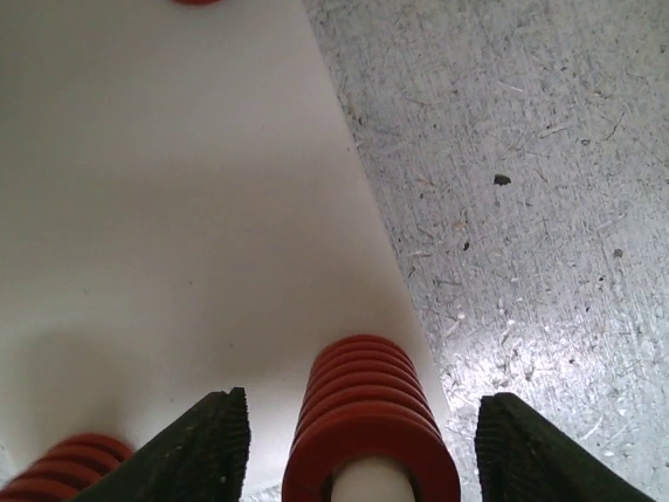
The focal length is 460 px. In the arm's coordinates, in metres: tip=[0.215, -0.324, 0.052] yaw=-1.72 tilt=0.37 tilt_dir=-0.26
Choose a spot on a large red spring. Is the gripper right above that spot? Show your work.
Large red spring: pixel (80, 459)
Where the gripper would land: (367, 419)
Offset right in the image ≈ -0.076 m
Offset up in the image ≈ -0.020 m
Image right, in the arm's axes = (cos(yaw), sin(yaw)) = (cos(-1.72), sin(-1.72)) = (-0.149, -0.989)
Image up, in the arm's axes = (-sin(yaw), cos(yaw)) = (0.989, -0.149)
Move = offset right · image right + offset up · image up = -0.076 · (-0.149, -0.989) + (-0.020) · (0.989, -0.149) = (-0.008, 0.078) m
Target = tip + move = (0.215, -0.324) + (-0.008, 0.078) = (0.207, -0.246) m
Distance to move = √((-0.008)² + 0.078²) = 0.078 m
Lined up (within 0.02 m)? 0.078 ≥ 0.02, so no
